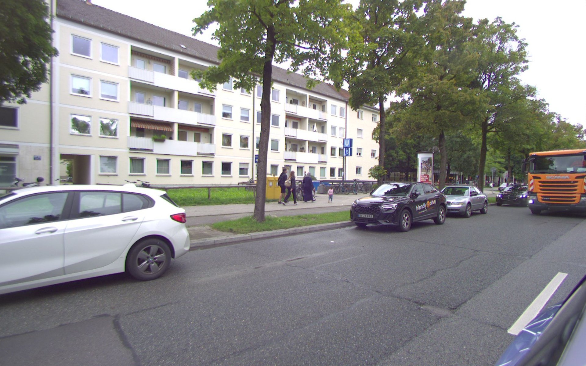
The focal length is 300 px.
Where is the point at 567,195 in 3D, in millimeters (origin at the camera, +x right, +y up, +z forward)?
(12505, -675, 13604)

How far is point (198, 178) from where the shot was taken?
29972mm

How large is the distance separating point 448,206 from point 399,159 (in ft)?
174

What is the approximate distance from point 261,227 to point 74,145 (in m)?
21.6

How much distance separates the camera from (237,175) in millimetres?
32950

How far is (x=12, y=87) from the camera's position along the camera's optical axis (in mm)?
12448

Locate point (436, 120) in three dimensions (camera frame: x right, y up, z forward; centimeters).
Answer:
(936, 362, 1924)

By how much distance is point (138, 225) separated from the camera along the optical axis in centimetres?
458

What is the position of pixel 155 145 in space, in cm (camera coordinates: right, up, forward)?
(-1193, 295, 2704)

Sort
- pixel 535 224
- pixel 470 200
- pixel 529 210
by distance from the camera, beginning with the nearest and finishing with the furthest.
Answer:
pixel 535 224 < pixel 470 200 < pixel 529 210

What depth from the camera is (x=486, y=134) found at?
91.8 feet

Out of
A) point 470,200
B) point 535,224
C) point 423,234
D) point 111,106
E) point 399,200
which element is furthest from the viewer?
point 111,106

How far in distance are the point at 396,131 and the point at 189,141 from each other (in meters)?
19.3

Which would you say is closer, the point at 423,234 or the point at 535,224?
the point at 423,234

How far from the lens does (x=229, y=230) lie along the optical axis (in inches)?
334

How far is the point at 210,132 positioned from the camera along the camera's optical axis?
3175cm

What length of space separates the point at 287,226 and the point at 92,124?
72.3 feet

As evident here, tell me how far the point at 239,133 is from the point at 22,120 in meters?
17.8

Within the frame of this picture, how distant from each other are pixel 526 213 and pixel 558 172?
219 cm

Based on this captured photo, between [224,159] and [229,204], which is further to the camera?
[224,159]

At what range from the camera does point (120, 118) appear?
25.3m

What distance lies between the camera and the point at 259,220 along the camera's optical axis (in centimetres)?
945

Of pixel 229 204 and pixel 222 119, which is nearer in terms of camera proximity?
pixel 229 204
